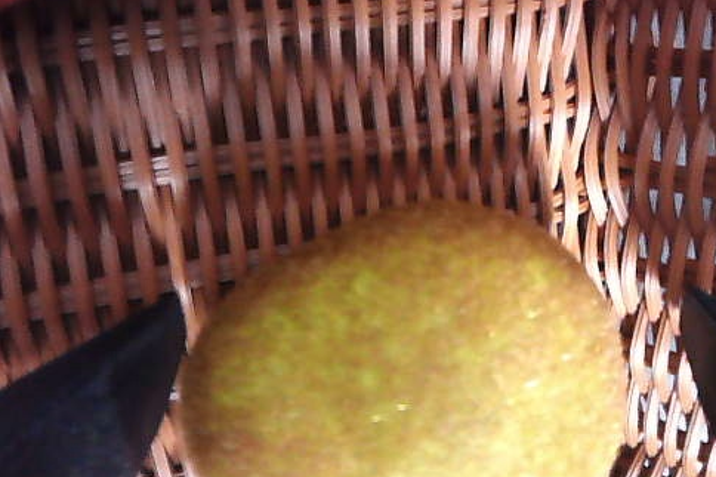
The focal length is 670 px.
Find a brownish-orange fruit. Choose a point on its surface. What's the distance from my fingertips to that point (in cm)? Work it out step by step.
Where the fingertips would meet: at (441, 312), depth ≈ 12.3 cm
Brownish-orange fruit: at (403, 363), depth ≈ 10.0 cm
Ahead = object depth - fingertip depth = 10.0 - 12.3 = -2.3 cm
Right of the fingertips ≈ -0.6 cm
Down from the fingertips ≈ 0.2 cm
Total distance = sqrt(ahead^2 + right^2 + down^2) = sqrt((-2.3)^2 + (-0.6)^2 + 0.2^2) = 2.4 cm
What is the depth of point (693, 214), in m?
0.126
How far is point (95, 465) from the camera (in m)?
0.096
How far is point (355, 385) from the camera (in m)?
0.099
